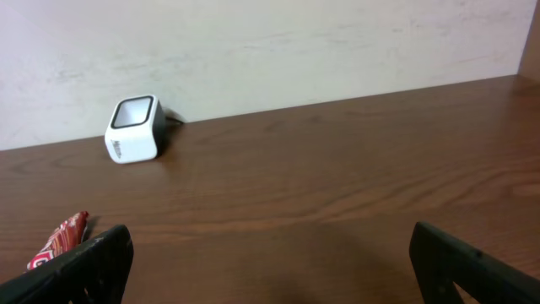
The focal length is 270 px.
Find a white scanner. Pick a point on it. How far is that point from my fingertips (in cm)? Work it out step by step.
Where the fingertips would meet: pixel (266, 251), depth ≈ 9.5 cm
White scanner: pixel (133, 128), depth ≈ 47.5 cm
Ahead = object depth − fingertip depth = 47.5 − 9.5 = 38.0 cm
Right of the fingertips ≈ -23.3 cm
Down from the fingertips ≈ -7.3 cm
Total distance = √(ahead² + right² + down²) = √(38.0² + (-23.3)² + (-7.3)²) = 45.2 cm
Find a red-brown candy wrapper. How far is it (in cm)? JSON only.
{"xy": [60, 241], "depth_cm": 31.8}
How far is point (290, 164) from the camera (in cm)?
41.9
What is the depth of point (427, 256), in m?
0.087
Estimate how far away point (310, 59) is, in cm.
55.2
